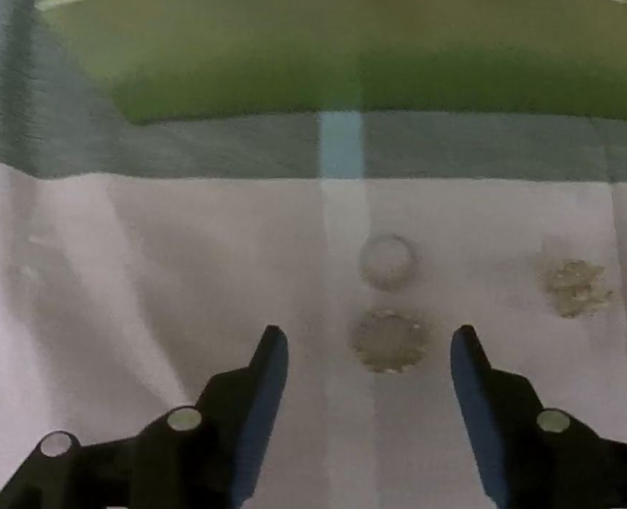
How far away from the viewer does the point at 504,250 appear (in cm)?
14.6

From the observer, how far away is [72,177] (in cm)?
15.4

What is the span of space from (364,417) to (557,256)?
0.09 metres

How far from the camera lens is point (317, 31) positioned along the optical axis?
111 millimetres

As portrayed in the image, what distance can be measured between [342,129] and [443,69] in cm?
4.3

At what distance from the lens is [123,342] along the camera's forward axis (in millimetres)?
142

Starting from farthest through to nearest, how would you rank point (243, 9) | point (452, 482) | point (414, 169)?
point (414, 169) > point (452, 482) > point (243, 9)

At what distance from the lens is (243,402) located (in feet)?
0.29

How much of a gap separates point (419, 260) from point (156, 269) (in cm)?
8.9

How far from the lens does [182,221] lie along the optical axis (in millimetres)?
150

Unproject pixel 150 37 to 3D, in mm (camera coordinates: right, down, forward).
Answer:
(-47, -59, 108)

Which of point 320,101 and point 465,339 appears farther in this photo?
point 320,101

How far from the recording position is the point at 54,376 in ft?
0.45

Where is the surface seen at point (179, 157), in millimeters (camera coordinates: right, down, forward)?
(-49, -34, 155)

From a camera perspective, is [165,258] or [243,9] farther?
[165,258]

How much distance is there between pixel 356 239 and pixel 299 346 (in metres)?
0.04

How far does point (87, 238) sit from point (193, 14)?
0.09 meters

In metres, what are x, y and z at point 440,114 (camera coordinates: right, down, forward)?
(0.047, -0.053, 0.157)

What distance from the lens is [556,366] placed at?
5.42 inches

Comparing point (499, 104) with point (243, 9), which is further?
point (499, 104)

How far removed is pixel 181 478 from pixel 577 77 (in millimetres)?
163

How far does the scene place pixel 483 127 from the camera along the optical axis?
6.12 inches

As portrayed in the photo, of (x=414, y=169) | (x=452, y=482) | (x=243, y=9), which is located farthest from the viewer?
(x=414, y=169)
